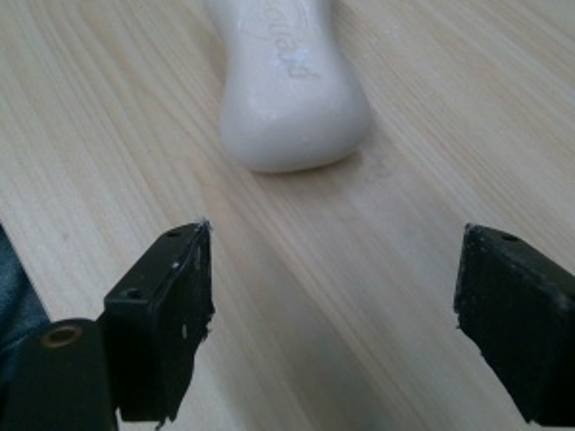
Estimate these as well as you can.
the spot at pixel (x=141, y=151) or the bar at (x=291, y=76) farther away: The spot at pixel (x=141, y=151)
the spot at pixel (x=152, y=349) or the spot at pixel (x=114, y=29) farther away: The spot at pixel (x=114, y=29)
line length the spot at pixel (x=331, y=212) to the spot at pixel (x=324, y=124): 3.4cm
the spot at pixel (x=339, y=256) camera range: 14.6cm
